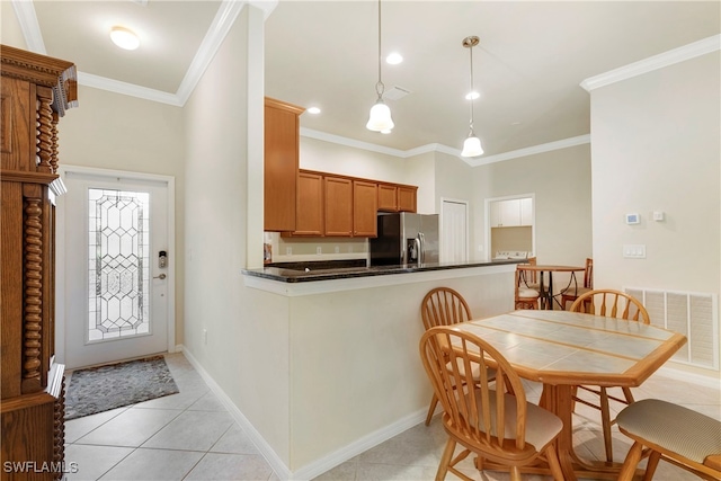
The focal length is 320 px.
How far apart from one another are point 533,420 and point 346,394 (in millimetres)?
961

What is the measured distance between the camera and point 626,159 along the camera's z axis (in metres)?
3.24

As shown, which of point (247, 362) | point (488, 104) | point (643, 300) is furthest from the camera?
point (488, 104)

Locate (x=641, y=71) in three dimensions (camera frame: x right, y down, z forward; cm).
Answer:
(273, -164, 314)

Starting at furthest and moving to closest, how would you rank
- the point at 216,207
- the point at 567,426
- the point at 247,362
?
the point at 216,207
the point at 247,362
the point at 567,426

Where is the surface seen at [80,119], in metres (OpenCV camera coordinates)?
(-2.81, -1.21, 3.25)

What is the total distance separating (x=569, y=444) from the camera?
5.56ft

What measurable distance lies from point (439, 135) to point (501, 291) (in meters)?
3.09

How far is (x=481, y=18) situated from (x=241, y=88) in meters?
1.89

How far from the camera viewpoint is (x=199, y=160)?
3178 millimetres

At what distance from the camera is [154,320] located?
3.64m

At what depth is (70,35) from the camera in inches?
104

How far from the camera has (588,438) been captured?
2.05 meters

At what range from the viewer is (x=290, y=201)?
8.44 feet

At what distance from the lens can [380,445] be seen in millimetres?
1989

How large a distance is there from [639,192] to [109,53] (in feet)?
16.8

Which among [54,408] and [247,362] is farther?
[247,362]

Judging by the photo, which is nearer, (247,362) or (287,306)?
(287,306)

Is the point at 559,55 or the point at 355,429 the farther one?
the point at 559,55

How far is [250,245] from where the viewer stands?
7.07ft

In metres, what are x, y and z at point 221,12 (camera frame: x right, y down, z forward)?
(-1.03, -1.68, 2.38)

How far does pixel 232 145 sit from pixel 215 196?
0.53 metres

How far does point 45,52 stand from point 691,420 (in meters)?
4.99
